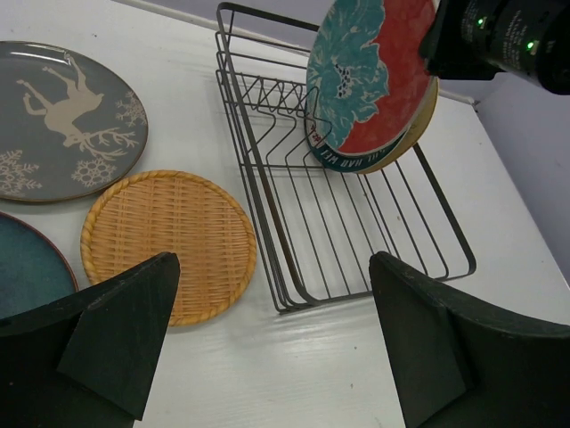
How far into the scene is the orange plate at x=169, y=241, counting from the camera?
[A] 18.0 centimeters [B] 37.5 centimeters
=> [B] 37.5 centimeters
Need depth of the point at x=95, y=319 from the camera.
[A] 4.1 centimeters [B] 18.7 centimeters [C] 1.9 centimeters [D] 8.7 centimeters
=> [D] 8.7 centimeters
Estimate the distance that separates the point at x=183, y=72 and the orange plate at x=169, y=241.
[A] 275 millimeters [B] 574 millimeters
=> [A] 275 millimeters
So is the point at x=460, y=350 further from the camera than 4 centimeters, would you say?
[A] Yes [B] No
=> [A] Yes
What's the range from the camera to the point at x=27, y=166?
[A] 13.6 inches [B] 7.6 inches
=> [A] 13.6 inches
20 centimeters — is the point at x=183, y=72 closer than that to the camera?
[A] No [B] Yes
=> [A] No
